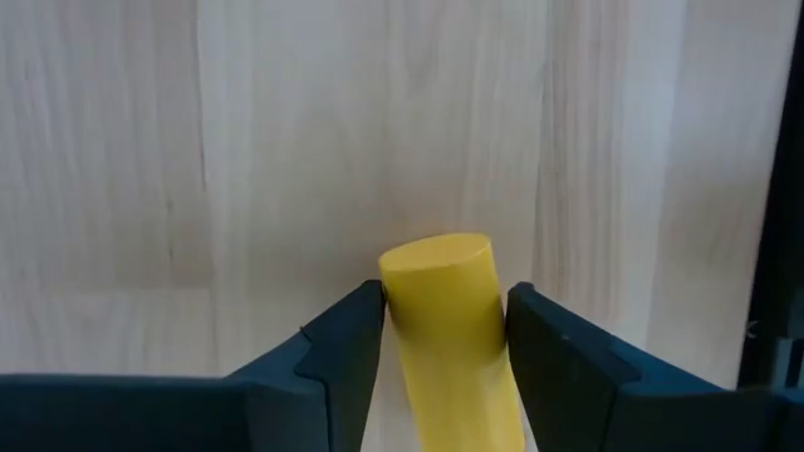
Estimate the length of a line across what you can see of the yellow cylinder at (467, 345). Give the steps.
Real size ~ 2.6 cm
Endpoints: (401, 358), (504, 338)
Size in pixels = sqrt((504 - 401)**2 + (358 - 338)**2) = 105 px
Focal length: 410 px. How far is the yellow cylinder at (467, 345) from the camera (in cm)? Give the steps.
Depth = focal length * real size / size in pixels = 410 * 2.6 / 105 = 10.2 cm
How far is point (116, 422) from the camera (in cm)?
3.6
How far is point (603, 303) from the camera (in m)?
0.143
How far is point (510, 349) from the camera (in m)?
0.097
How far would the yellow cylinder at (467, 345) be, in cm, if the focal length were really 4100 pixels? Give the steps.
Depth = focal length * real size / size in pixels = 4100 * 2.6 / 105 = 101.5 cm
